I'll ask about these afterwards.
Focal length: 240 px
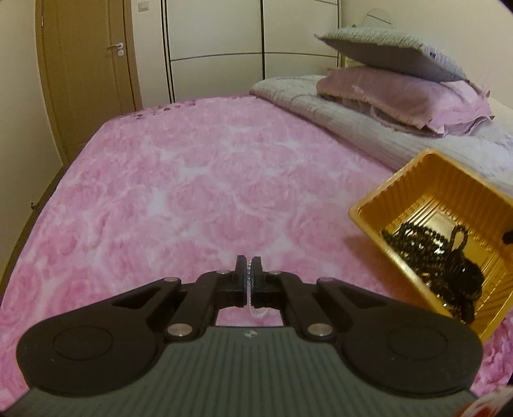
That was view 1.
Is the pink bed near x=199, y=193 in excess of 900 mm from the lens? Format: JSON {"estimate": false}
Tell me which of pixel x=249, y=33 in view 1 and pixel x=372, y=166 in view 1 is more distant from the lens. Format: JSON {"estimate": "pixel x=249, y=33 in view 1"}
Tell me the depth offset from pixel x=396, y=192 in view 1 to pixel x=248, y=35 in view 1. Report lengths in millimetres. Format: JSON {"estimate_mm": 1441}
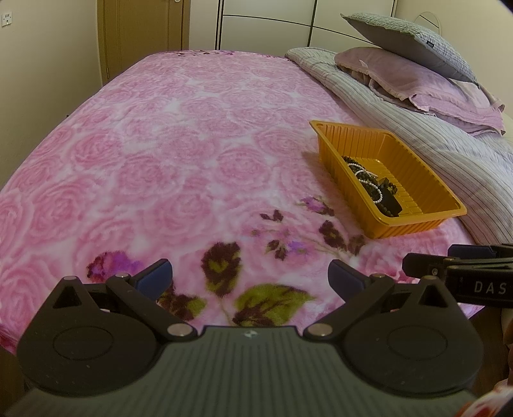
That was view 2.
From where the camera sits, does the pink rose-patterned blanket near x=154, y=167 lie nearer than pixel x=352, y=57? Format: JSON {"estimate": true}
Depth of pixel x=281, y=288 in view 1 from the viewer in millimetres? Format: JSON {"estimate_mm": 93}
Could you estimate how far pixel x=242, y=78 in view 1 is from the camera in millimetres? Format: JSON {"estimate_mm": 1978}
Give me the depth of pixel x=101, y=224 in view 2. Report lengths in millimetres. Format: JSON {"estimate_mm": 243}
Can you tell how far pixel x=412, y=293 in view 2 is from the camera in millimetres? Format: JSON {"estimate_mm": 71}
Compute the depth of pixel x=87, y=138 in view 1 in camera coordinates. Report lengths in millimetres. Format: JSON {"estimate_mm": 1704}
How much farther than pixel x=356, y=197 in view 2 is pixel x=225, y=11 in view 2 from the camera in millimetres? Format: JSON {"estimate_mm": 1329}
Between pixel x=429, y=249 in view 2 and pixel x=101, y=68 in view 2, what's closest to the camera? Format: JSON {"estimate": "pixel x=429, y=249 in view 2"}
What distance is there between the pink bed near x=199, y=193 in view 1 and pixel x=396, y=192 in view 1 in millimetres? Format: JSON {"estimate_mm": 345}
